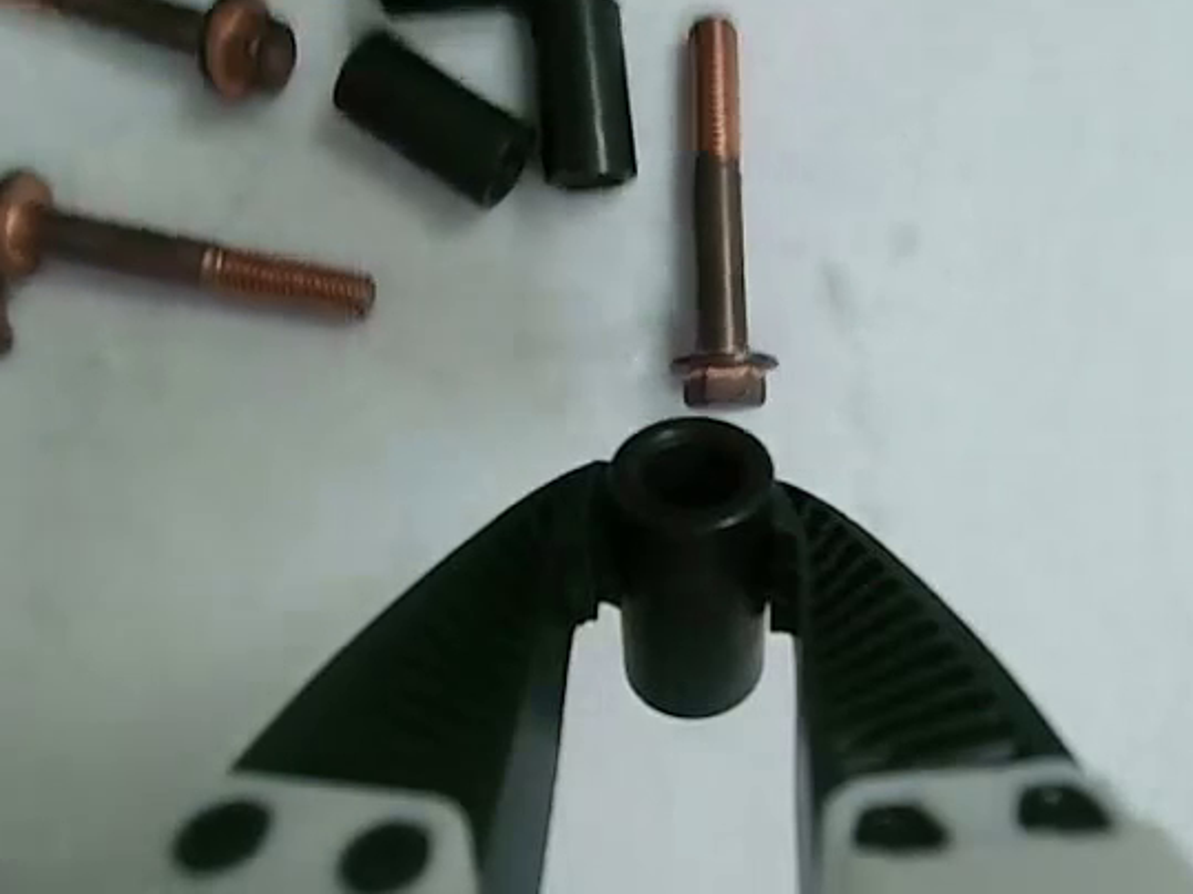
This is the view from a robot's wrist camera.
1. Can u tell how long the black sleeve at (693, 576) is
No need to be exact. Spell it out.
four centimetres
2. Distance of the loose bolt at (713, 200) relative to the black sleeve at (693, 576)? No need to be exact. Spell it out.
nine centimetres
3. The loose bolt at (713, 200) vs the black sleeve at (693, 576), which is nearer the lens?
the black sleeve
